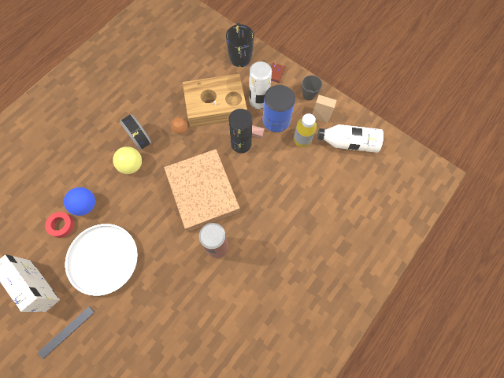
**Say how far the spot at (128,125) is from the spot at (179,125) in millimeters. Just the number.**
123

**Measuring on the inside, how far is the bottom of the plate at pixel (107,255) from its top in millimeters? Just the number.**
15

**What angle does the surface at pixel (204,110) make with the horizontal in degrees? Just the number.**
0

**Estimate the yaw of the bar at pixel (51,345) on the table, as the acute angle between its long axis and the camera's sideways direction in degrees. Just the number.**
45

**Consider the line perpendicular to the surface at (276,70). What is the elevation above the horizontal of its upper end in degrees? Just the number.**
90

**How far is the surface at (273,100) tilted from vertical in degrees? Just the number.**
90

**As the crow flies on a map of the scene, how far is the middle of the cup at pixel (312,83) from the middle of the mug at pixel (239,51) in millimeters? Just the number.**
224

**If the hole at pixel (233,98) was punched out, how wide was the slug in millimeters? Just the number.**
43

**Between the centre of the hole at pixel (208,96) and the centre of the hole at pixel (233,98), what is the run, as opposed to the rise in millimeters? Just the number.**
65

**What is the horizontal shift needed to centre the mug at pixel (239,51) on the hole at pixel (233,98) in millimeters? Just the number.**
164

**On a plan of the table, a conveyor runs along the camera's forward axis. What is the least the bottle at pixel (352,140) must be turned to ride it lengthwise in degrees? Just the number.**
85

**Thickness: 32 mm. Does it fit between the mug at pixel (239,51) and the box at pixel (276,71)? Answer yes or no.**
yes

